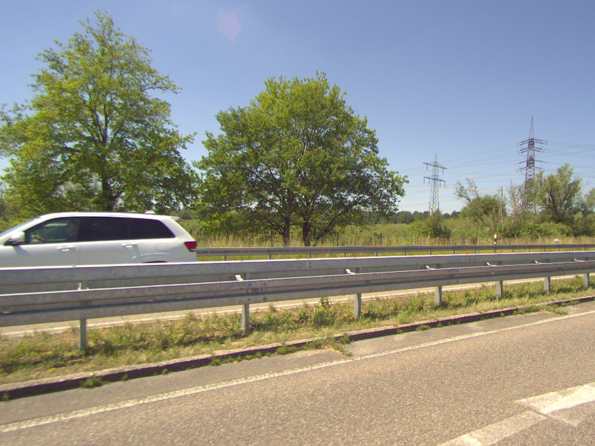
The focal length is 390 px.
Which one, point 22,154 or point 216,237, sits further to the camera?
point 22,154

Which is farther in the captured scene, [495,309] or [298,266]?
[495,309]

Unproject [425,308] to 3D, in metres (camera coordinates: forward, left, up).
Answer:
(6.47, -2.16, -1.38)

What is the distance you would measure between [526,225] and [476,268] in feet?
144

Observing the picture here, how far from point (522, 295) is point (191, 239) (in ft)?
22.2

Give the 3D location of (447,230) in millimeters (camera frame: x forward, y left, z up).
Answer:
(36484, -14296, -694)

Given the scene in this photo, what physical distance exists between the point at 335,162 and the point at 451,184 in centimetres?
3015

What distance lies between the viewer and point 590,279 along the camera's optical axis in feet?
34.7

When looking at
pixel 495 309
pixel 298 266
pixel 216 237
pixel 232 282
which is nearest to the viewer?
pixel 232 282

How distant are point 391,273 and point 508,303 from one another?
8.64ft

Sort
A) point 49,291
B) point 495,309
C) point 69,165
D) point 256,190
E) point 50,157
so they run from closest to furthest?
point 49,291, point 495,309, point 50,157, point 69,165, point 256,190

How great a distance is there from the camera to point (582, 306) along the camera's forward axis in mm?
7354

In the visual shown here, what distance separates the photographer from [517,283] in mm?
9736

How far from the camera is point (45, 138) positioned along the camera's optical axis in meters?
19.5

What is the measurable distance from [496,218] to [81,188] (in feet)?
137

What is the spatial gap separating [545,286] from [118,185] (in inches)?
860

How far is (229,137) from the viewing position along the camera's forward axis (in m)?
26.7

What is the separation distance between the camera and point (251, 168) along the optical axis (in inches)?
1037

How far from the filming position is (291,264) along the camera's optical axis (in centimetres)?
582

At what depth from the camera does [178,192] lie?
23.1 meters

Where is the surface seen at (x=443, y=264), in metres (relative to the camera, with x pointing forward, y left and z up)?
(7.05, -2.69, -0.74)

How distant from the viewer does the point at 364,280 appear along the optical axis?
6283 millimetres

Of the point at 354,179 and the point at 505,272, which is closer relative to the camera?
the point at 505,272
